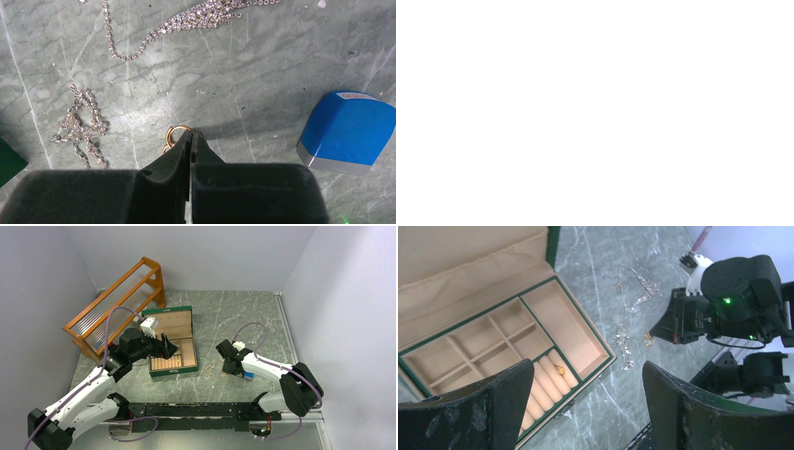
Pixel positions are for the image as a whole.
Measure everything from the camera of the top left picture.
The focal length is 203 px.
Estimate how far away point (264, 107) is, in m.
0.140
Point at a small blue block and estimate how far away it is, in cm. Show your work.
Position in the image: (348, 130)
Edges: (328, 171), (365, 93)
Span in the image = √((365 − 328)² + (171 − 93)²) = 86 px
Physical span ≈ 5.5 cm
Distance = focal length × physical span ÷ span in the image = 203 × 5.5 ÷ 86 = 13.0 cm
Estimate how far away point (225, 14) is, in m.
0.115
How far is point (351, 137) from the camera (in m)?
0.124
